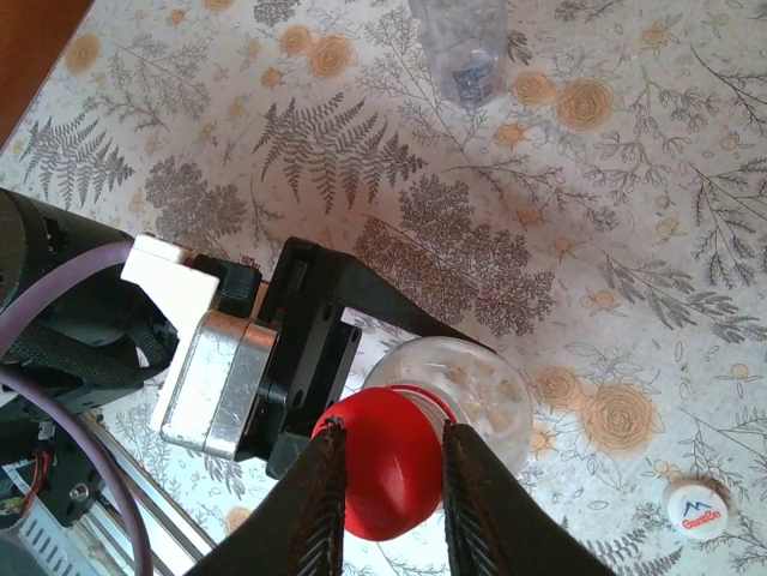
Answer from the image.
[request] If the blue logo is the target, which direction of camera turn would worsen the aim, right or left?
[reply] left
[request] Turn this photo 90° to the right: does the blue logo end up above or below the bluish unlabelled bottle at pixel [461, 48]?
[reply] below
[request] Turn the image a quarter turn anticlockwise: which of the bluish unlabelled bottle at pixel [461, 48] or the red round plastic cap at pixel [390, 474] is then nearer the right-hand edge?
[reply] the red round plastic cap
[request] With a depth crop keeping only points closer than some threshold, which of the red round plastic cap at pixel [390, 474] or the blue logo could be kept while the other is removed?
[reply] the red round plastic cap
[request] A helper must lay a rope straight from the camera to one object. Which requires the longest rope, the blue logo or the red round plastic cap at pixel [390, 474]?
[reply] the blue logo
